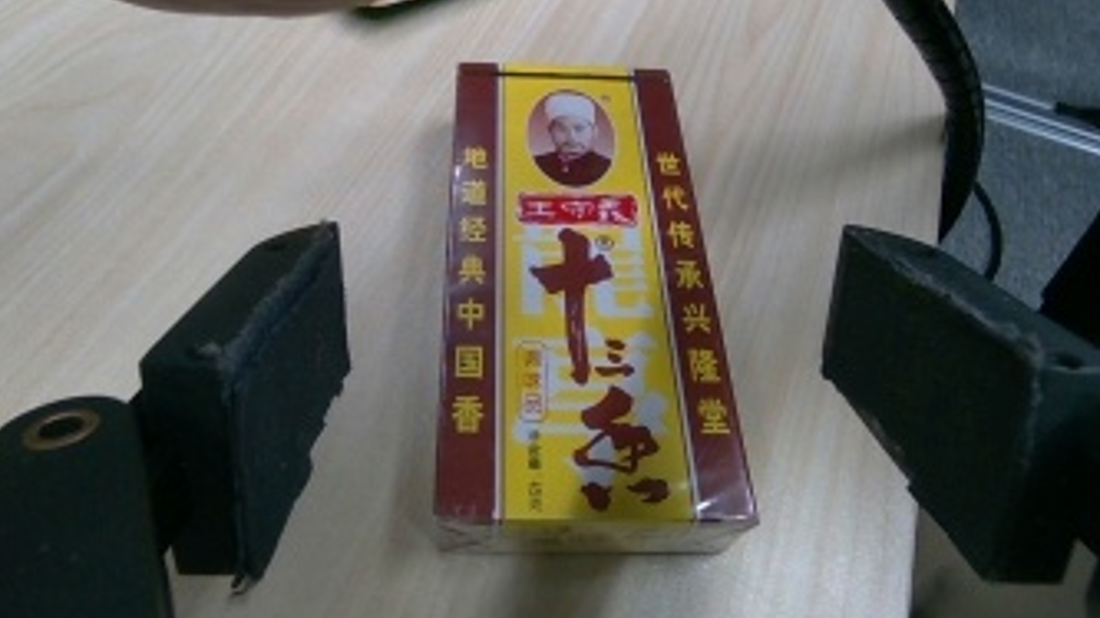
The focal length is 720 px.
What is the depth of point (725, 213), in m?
0.20
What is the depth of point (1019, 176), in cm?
109.7
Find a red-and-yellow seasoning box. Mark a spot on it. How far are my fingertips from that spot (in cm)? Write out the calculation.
Where the fingertips would meet: pixel (586, 272), depth ≈ 11.4 cm
Red-and-yellow seasoning box: pixel (589, 444), depth ≈ 13.3 cm
Forward = object depth − fingertip depth = 13.3 − 11.4 = 1.9 cm
Right of the fingertips ≈ 0.2 cm
Down from the fingertips ≈ 3.3 cm
Total distance = √(forward² + right² + down²) = √(1.9² + 0.2² + 3.3²) = 3.8 cm
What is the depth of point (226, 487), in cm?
6.7
